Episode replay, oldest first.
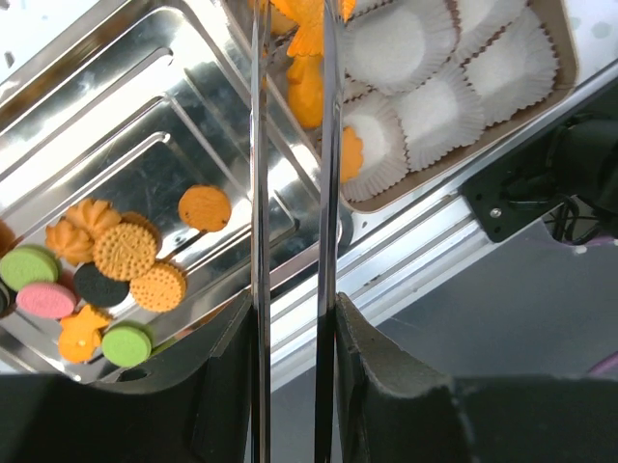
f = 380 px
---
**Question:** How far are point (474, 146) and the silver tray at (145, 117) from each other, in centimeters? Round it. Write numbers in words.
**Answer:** twenty-five centimetres

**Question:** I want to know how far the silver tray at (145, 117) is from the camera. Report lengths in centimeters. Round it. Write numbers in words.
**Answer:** twenty-nine centimetres

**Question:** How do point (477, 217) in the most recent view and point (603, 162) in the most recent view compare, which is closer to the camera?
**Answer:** point (603, 162) in the most recent view

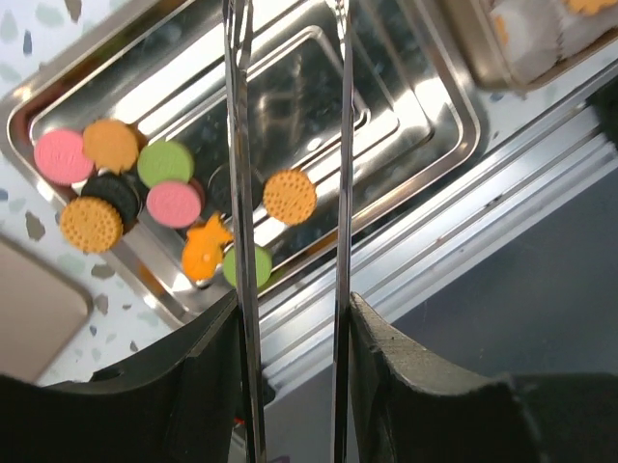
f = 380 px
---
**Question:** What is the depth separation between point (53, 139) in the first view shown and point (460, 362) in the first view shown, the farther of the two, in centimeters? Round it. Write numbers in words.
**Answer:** thirteen centimetres

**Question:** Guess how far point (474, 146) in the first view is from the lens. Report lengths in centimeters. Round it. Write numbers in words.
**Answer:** twenty-eight centimetres

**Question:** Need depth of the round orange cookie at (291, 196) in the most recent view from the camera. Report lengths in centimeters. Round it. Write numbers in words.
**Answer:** thirty-three centimetres

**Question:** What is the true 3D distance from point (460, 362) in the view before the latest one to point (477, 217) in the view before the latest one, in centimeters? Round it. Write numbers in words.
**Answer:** seventeen centimetres

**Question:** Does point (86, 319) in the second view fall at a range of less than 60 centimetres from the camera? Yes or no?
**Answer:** yes

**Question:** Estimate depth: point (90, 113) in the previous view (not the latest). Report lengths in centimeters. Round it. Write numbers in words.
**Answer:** twenty-nine centimetres

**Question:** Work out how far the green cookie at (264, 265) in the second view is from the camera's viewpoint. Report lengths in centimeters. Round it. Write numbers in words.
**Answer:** thirty-five centimetres

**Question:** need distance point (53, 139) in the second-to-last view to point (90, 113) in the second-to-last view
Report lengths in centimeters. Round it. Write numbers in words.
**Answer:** four centimetres

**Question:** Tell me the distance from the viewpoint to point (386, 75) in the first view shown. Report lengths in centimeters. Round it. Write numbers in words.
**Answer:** twenty-nine centimetres

